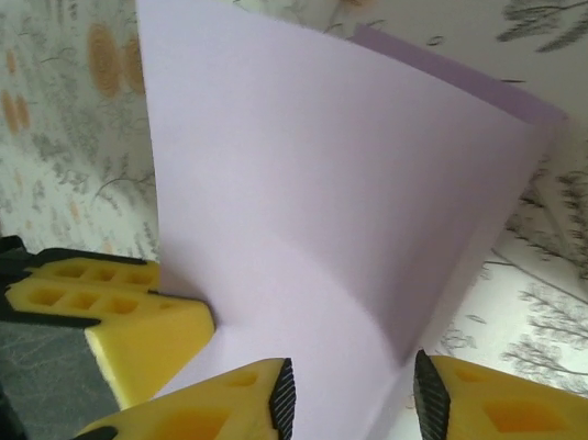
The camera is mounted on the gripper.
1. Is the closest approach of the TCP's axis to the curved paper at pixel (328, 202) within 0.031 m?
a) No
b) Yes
b)
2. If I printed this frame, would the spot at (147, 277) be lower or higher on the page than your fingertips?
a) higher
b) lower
a)
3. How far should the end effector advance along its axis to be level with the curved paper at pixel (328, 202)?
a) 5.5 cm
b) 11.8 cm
a)
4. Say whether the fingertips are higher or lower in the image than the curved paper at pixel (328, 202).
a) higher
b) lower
b)
